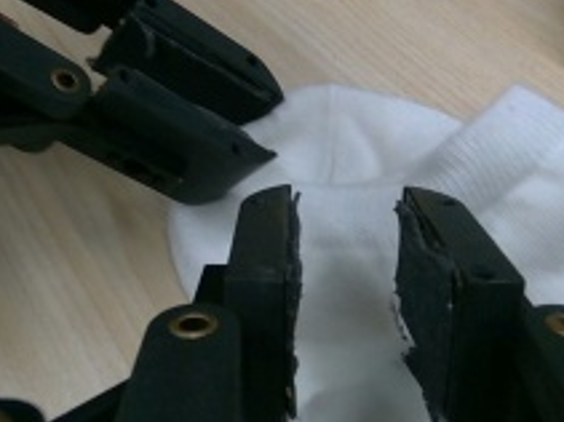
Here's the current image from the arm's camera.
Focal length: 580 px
Question: camera to the flat sock at [562, 198] distance pls
Answer: 4.4 in

Question: In terms of distance to the camera, which is greater: pixel [22, 236] or pixel [469, 415]?
Answer: pixel [22, 236]

Question: How far away does pixel [49, 78] sit from the point where this was shot?
Answer: 4.0 in

Question: How far would I have to move to get from the flat sock at [562, 198] to pixel [126, 295] in a straight line?
Answer: 3.8 in

Question: is pixel [282, 190] nearer to camera compared to pixel [172, 14]
Answer: yes

Question: Pixel [126, 295] is how far from the camera?
Answer: 5.4 in

Question: Any idea how far pixel [172, 14] is from pixel [469, 415]?
Answer: 4.0 in

Question: What's the camera depth reading for pixel [557, 76]?
Answer: 6.0 in

